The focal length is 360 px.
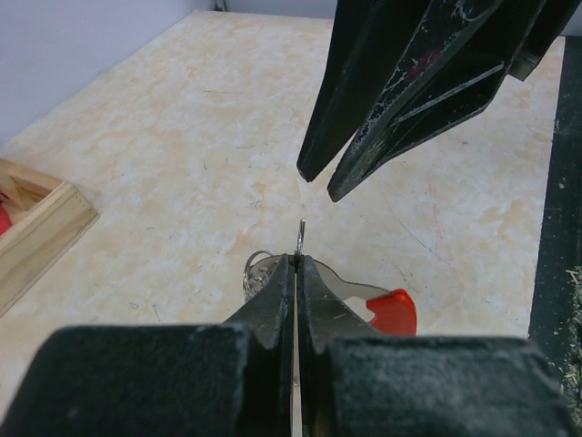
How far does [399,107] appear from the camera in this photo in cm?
11.9

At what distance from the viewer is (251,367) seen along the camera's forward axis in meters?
0.04

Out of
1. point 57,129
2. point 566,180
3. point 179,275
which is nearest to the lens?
point 179,275

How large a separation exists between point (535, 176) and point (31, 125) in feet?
2.29

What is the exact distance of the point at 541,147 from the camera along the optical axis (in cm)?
38.3

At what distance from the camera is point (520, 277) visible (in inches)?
11.55

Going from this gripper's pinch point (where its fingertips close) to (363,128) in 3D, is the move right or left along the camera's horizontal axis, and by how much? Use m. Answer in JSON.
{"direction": "right", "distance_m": 0.023}

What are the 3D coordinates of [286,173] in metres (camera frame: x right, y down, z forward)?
(-0.010, -0.052, 0.408)

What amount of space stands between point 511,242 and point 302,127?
27.3 centimetres

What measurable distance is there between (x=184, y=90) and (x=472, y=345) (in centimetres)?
60.0

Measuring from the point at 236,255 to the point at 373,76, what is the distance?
0.818ft

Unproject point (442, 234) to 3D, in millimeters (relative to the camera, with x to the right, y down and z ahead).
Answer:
(136, 14, 329)

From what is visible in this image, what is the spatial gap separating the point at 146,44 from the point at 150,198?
0.45 m

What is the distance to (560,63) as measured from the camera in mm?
479

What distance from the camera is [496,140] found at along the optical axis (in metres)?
0.40

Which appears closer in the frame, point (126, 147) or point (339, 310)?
point (339, 310)

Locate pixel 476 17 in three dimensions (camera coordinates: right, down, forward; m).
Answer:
(0.050, -0.055, 0.096)

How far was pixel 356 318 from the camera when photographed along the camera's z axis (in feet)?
0.28

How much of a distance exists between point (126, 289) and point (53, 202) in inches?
4.59

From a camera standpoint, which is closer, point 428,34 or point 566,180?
point 428,34

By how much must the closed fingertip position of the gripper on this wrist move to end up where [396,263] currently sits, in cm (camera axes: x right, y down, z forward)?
(8.9, 2.0, 16.8)

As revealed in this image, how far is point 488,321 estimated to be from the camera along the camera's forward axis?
274mm

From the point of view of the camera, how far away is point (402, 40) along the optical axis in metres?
0.11

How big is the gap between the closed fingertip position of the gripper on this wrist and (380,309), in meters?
0.05

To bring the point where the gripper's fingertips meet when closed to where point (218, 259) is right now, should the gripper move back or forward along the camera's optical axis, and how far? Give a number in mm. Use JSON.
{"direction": "forward", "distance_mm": 196}

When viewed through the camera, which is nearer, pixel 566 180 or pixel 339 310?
pixel 339 310

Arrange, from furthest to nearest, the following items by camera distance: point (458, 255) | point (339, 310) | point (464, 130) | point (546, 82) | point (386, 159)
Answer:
point (546, 82)
point (464, 130)
point (458, 255)
point (386, 159)
point (339, 310)
